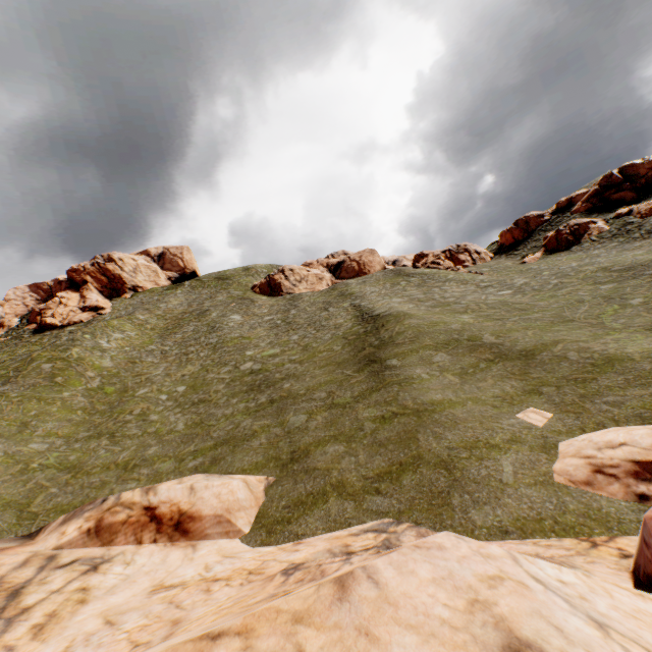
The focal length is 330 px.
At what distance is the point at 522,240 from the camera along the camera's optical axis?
5291 cm

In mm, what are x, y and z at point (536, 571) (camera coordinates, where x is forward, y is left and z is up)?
(3389, -2187, -2547)

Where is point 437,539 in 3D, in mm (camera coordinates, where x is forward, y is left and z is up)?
(3547, -1214, -2322)

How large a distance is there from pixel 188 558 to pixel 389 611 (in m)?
9.35

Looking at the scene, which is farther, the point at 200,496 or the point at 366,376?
the point at 366,376

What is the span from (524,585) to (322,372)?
770 inches

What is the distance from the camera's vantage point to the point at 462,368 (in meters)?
17.0

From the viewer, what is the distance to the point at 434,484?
979 cm

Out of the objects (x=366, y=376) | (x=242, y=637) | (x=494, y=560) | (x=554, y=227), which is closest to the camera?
(x=242, y=637)

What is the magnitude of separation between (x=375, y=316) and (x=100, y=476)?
22254 millimetres

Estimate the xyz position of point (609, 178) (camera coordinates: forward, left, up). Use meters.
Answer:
(43.91, -38.21, 19.83)

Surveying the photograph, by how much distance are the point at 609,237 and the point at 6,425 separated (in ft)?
187

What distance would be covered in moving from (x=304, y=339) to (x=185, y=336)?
59.6 ft

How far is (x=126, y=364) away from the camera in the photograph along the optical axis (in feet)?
109

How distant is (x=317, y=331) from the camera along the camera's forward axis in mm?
32906

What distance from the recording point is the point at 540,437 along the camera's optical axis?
10.7 m

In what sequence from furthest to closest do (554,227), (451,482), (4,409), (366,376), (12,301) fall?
(12,301), (554,227), (4,409), (366,376), (451,482)

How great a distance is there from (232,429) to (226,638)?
17288mm

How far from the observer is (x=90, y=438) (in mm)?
21234

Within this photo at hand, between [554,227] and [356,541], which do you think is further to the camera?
[554,227]

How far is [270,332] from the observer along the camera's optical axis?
37344 mm

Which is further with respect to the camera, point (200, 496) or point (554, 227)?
point (554, 227)

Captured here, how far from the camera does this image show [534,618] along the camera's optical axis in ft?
8.26
